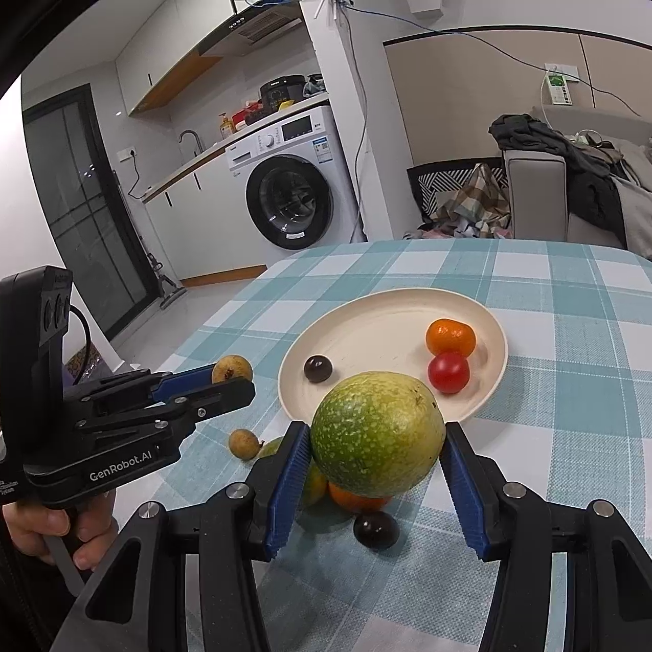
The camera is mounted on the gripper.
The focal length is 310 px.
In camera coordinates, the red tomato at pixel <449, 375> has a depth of 9 in.
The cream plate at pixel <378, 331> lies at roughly 13 in from the camera.
